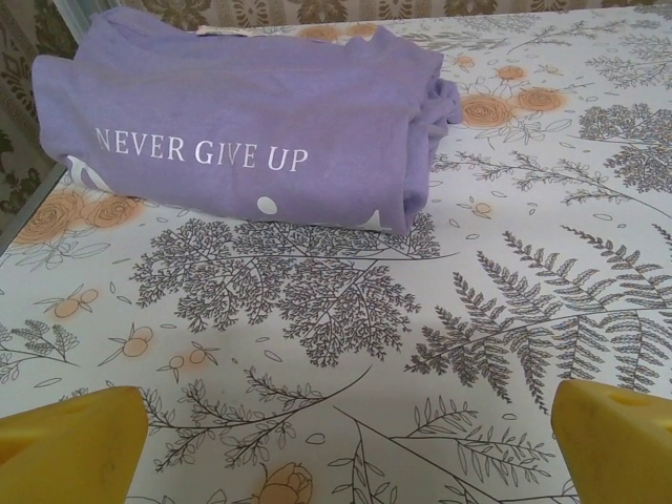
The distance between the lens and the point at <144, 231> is 9 inches.
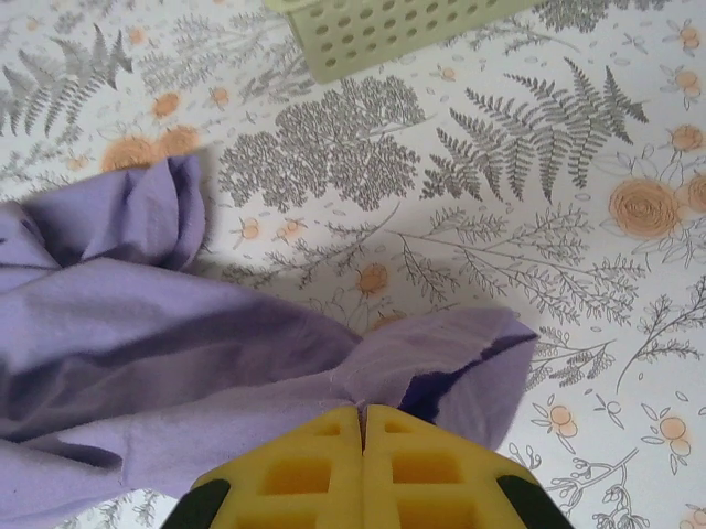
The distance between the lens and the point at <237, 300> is 10 inches.
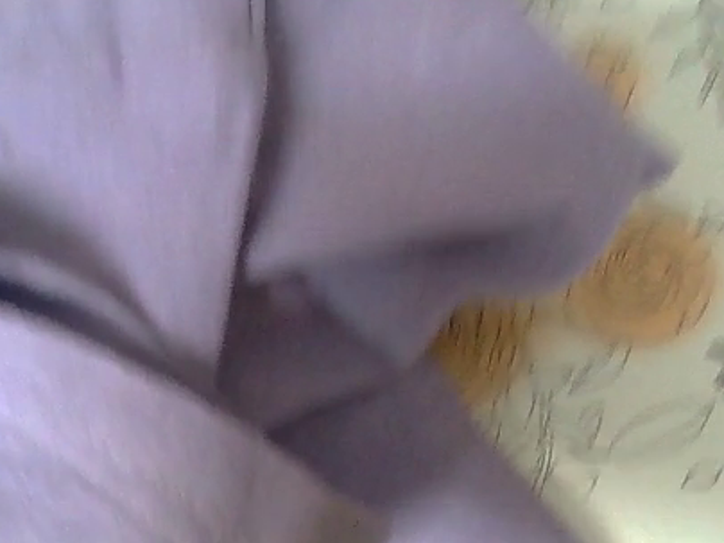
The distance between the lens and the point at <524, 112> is 5 inches.
